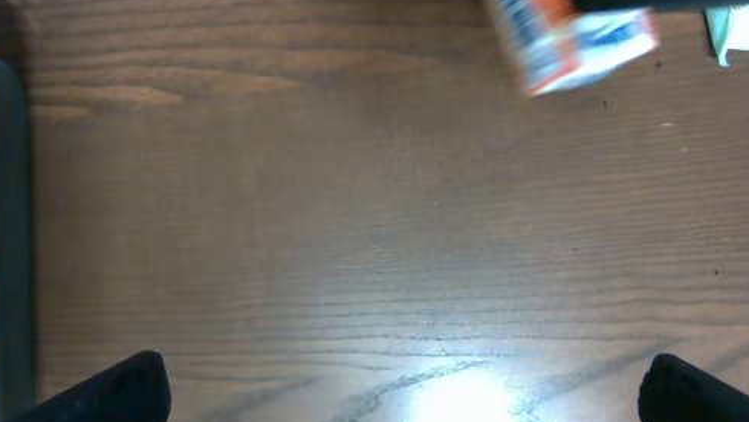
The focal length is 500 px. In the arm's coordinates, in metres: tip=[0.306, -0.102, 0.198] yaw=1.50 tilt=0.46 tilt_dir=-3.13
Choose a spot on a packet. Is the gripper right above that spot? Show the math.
Packet: pixel (558, 6)
Going straight down, the gripper lands at: (412, 262)
Error right in the picture: about 0.063 m
Error up in the picture: about 0.120 m
Picture right, in the arm's axes = (cos(yaw), sin(yaw)) = (cos(1.50), sin(1.50)) = (0.071, 0.997)
Picture up, in the arm's axes = (-sin(yaw), cos(yaw)) = (-0.997, 0.071)
Move = error right * picture right + error up * picture up = 0.063 * (0.071, 0.997) + 0.120 * (-0.997, 0.071) = (-0.115, 0.071) m
Target = tip + move = (0.306, -0.102) + (-0.115, 0.071) = (0.191, -0.031) m
Length of the move = sqrt((-0.115)^2 + 0.071^2) = 0.135 m
Lined up (within 0.02 m)? 0.135 >= 0.02, so no
